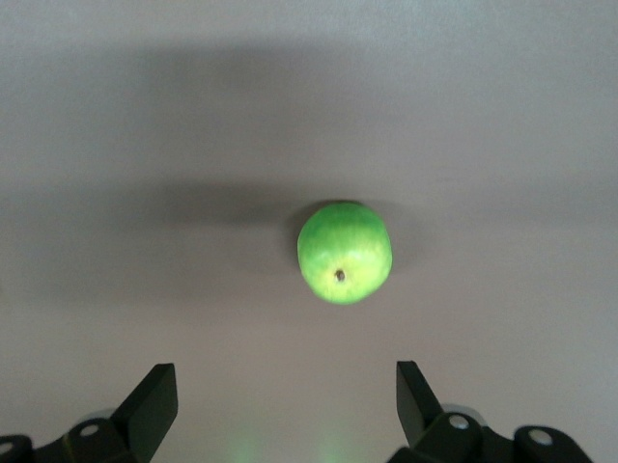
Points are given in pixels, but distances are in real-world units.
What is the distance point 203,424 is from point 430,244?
0.39 metres

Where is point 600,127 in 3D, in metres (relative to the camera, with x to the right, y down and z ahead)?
(0.231, -0.084, 0.295)

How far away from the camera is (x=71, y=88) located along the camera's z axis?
0.962ft

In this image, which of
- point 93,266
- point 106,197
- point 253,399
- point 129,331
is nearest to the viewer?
point 106,197

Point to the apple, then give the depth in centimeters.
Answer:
[345, 254], 28.9 centimeters

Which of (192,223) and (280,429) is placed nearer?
(192,223)

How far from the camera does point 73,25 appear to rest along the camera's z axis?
0.27 metres

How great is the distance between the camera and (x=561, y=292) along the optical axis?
0.37 metres

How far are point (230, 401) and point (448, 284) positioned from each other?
30.7 cm

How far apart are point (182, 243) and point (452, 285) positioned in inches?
10.60

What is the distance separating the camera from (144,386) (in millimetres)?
128

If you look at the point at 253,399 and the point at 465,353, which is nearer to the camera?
the point at 465,353

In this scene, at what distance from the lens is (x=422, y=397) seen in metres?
0.12

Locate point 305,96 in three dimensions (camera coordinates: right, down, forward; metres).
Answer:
(-0.004, -0.107, 0.292)

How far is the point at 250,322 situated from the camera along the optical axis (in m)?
0.41

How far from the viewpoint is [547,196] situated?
1.066 ft

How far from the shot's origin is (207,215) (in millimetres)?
345

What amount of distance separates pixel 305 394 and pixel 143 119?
35.7 cm
